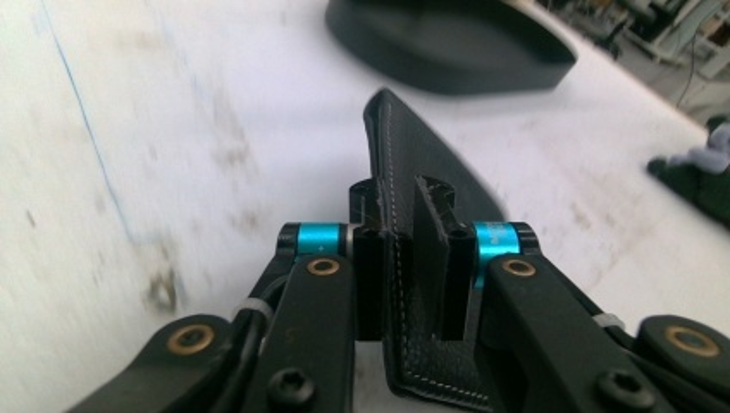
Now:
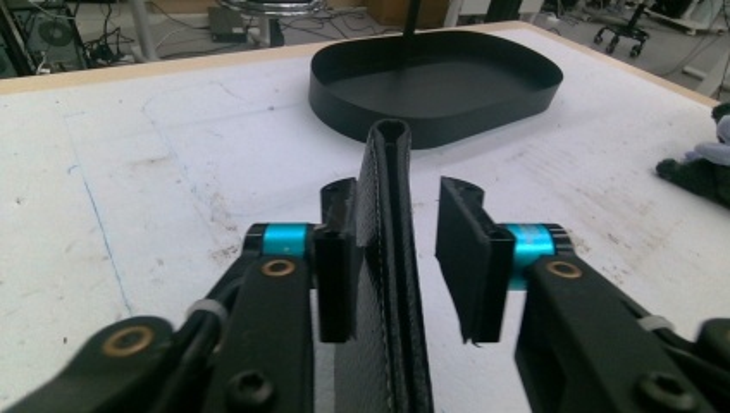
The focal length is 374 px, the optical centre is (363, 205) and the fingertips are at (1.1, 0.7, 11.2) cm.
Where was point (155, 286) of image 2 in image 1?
[147, 179]
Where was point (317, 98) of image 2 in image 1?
[340, 20]
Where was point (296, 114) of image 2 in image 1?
[312, 27]
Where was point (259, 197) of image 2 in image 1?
[269, 110]
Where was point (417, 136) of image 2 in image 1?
[438, 81]
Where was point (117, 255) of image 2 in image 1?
[100, 137]
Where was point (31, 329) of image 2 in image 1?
out of view
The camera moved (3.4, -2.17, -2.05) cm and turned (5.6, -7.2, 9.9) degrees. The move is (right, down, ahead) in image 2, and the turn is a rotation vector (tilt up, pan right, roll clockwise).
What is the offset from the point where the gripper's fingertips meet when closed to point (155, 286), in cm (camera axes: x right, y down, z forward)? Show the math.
In image 1: (147, 179)
Lens distortion: small
Corrected for the turn = (147, 179) rotated by (-5.6, 7.2, -9.9) degrees = (207, 247)
Disparity in x = 207 - 155 = 52 px
Pixels from centre = 207 - 363 = -156 px
Depth = (focal length · move right - pixels from centre · move ahead) / disparity = (374 · 3.4 - (-156) · (-2.05)) / 52 = (1271.6 - 319.8) / 52 = 951.8 / 52 = 18.3 cm
Right of the camera = (x - centre x) · depth / focal length = (155 - 363) · 18.3 / 374 = -10.2 cm
Down from the camera = (y - centre y) · depth / focal length = (286 - 205) · 18.3 / 374 = 4.0 cm
From the fingertips = (right, down, depth) - fingertips = (-10.2, 4.0, 18.3) - (1.1, 0.7, 11.2) = (-11.3, 3.3, 7.1) cm
Would the fingertips close on that exact spot? no
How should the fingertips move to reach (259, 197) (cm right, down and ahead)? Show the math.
In image 1: (269, 110)
Lens distortion: small
Corrected for the turn = (269, 110) rotated by (-5.6, 7.2, -9.9) degrees = (308, 163)
Disparity in x = 308 - 259 = 49 px
Pixels from centre = 308 - 363 = -55 px
Depth = (focal length · move right - pixels from centre · move ahead) / disparity = (374 · 3.4 - (-55) · (-2.05)) / 49 = (1271.6 - 112.75) / 49 = 1158.85 / 49 = 23.6 cm
Right of the camera = (x - centre x) · depth / focal length = (259 - 363) · 23.6 / 374 = -6.6 cm
Down from the camera = (y - centre y) · depth / focal length = (197 - 205) · 23.6 / 374 = -0.5 cm
From the fingertips = (right, down, depth) - fingertips = (-6.6, -0.5, 23.6) - (1.1, 0.7, 11.2) = (-7.7, -1.2, 12.4) cm
Would the fingertips close on that exact spot? no
